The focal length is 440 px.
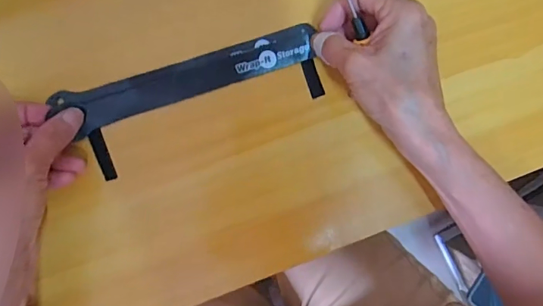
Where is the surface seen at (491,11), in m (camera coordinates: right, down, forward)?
(0.180, -0.116, 0.345)

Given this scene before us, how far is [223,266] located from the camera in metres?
0.344

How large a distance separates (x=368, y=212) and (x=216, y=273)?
12.2 centimetres

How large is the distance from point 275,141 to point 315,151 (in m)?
0.032

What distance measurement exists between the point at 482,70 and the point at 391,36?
0.127 metres

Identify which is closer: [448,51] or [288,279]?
[448,51]

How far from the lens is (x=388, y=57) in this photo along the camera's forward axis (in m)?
0.269

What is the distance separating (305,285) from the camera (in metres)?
0.430

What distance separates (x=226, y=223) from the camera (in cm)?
34.6

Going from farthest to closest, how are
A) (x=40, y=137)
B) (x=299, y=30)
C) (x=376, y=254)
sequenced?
(x=376, y=254)
(x=299, y=30)
(x=40, y=137)

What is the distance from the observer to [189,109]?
337 mm

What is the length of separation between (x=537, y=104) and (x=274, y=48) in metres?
0.224

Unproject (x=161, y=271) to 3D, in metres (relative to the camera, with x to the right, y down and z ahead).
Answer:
(-0.080, 0.087, 0.343)

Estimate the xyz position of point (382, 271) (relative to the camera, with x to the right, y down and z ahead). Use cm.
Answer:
(10.4, 11.0, 41.9)

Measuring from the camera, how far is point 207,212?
1.134ft

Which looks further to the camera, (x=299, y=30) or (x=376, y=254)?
(x=376, y=254)

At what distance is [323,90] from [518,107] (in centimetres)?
16.7

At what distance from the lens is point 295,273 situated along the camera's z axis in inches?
16.86

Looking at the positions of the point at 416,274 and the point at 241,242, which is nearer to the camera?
the point at 241,242

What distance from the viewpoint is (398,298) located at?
41.8 centimetres

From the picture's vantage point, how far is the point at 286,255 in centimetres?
34.3

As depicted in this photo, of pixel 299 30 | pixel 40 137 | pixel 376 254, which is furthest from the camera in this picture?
pixel 376 254

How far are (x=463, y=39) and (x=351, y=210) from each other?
16.7 cm
